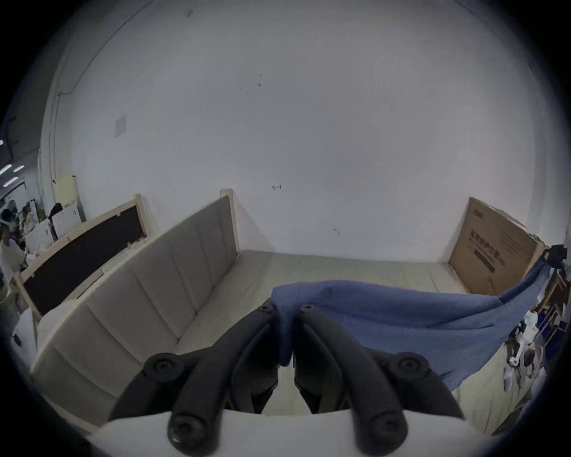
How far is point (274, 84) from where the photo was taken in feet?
2.03

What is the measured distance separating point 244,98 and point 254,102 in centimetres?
5.9

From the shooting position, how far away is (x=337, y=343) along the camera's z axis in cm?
6.1

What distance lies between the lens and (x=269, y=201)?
896 millimetres

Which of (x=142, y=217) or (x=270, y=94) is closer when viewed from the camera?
(x=270, y=94)

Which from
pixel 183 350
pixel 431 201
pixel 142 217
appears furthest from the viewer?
pixel 142 217

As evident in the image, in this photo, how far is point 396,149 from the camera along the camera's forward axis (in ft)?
2.16

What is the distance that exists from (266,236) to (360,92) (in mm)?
935

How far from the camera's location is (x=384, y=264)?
2.880 feet

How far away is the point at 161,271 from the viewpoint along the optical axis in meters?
0.42

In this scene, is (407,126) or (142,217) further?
(142,217)

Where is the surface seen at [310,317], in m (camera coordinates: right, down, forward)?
(0.013, 0.047, 0.082)

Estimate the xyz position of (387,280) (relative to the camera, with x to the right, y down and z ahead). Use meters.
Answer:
(0.535, 0.267, 0.761)

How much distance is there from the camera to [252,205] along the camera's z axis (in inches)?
36.25

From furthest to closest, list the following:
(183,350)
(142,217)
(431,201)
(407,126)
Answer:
(142,217)
(431,201)
(407,126)
(183,350)

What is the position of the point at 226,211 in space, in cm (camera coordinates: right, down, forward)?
(-30.9, -9.2, 84.0)

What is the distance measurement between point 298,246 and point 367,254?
1.380 ft

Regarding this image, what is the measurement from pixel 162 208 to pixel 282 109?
3.475 feet

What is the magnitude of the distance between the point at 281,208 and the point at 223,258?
40.2 cm

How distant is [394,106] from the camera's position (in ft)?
1.84

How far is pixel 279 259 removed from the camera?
3.125ft

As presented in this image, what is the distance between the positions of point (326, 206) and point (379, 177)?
0.32 metres

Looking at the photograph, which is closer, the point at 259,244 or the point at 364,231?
the point at 364,231
